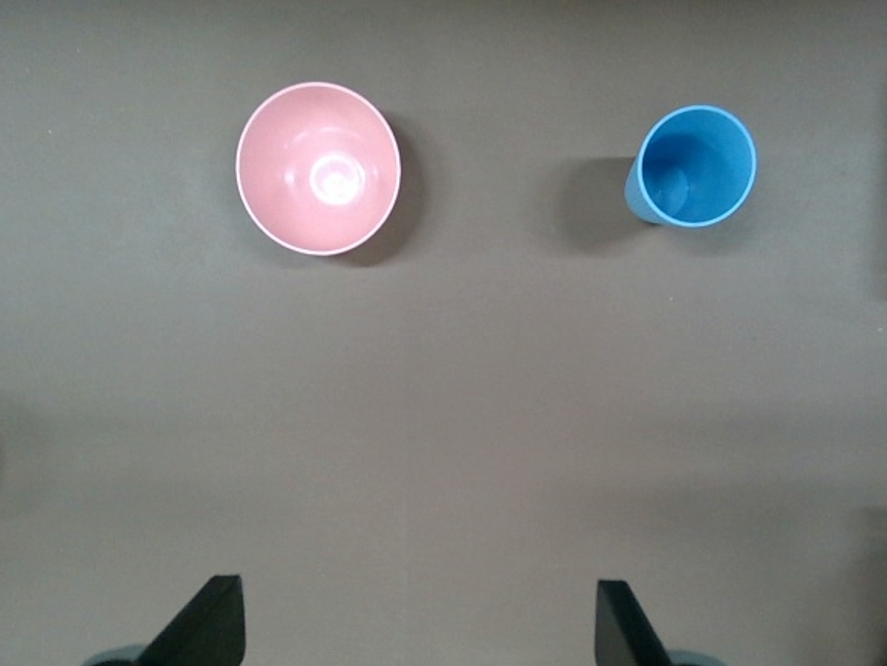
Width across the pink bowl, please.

134 mm

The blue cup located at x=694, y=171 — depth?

499 mm

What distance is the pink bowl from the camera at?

522 mm

